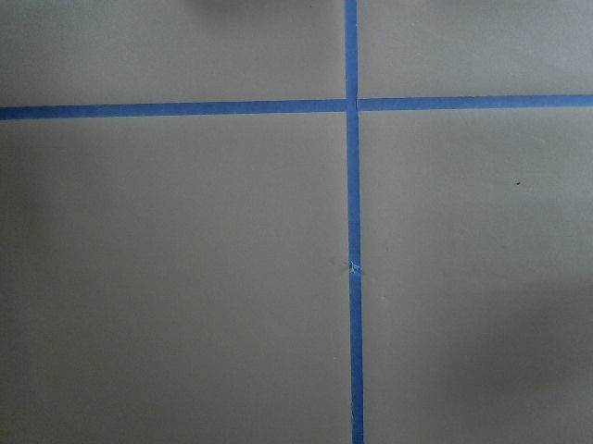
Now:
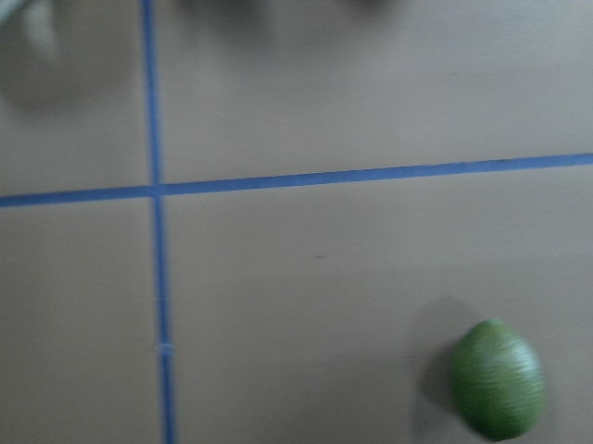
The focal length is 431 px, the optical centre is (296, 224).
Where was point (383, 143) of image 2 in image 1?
out of view
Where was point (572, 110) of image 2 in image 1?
out of view
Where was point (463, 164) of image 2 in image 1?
out of view
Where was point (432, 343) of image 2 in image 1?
out of view
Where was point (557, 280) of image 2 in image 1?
out of view
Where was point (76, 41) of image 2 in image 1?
out of view
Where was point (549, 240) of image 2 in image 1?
out of view
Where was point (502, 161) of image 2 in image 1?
out of view
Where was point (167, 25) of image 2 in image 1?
out of view
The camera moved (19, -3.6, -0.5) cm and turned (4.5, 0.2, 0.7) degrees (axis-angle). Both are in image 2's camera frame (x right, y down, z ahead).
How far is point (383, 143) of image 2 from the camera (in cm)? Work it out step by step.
Match in image 1: out of view, so can't triangulate
Estimated depth ≈ 36.6 cm
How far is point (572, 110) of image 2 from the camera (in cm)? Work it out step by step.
Match in image 1: out of view, so can't triangulate
Estimated depth ≈ 37.1 cm
